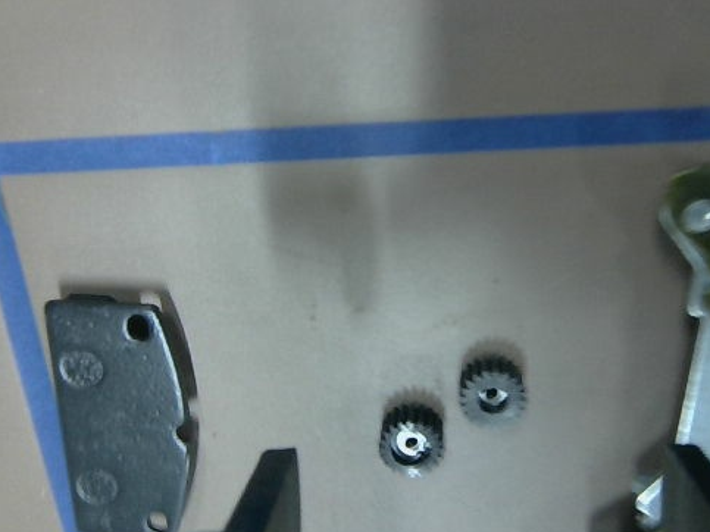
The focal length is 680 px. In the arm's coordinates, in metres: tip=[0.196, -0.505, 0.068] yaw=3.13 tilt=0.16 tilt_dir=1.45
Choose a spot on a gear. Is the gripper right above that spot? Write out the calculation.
Gear: pixel (494, 399)
Where the gripper would land: (466, 349)
Offset right in the image ~ 0.008 m
Offset up in the image ~ -0.015 m
Image right, in the arm's axes = (cos(yaw), sin(yaw)) = (cos(3.13), sin(3.13)) = (-1.000, 0.012)
Image up, in the arm's axes = (-sin(yaw), cos(yaw)) = (-0.012, -1.000)
Move = offset right * image right + offset up * image up = 0.008 * (-1.000, 0.012) + (-0.015) * (-0.012, -1.000) = (-0.008, 0.015) m
Target = tip + move = (0.196, -0.505) + (-0.008, 0.015) = (0.188, -0.490) m
Distance to move = sqrt((-0.008)**2 + 0.015**2) = 0.017 m
Lined up (within 0.02 m)? 0.017 < 0.02, so yes
